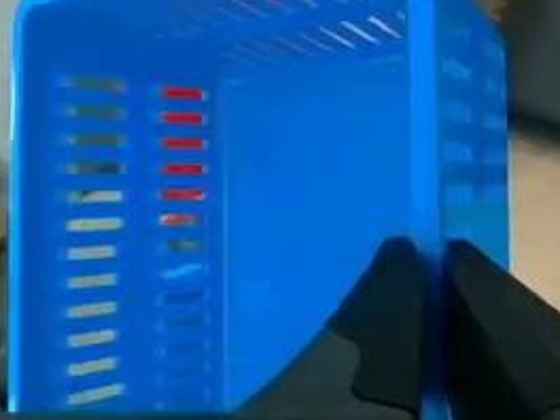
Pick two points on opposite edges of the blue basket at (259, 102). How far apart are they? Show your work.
True span ≈ 10.8 cm
Edge pixels: (15, 146), (505, 146)
Span in pixels = 505 − 15 = 490 px
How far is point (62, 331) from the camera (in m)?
0.159
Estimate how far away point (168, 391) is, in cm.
17.7
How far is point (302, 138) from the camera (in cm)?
17.8
